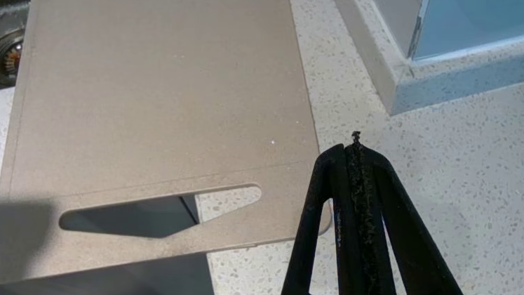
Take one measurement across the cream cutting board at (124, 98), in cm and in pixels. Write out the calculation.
Real span ≈ 24.7 cm
Edge pixels: (11, 114), (303, 73)
Span in the image = √((303 − 11)² + (114 − 73)²) = 295 px
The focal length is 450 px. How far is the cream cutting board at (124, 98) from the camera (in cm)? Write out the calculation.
Distance from the camera = focal length × real span ÷ span in the image = 450 × 24.7 ÷ 295 = 37.7 cm
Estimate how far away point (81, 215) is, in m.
0.338
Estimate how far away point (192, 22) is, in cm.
41.3
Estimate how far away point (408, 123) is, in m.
0.361
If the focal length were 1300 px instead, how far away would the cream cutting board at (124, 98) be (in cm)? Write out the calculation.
Distance from the camera = focal length × real span ÷ span in the image = 1300 × 24.7 ÷ 295 = 108.8 cm
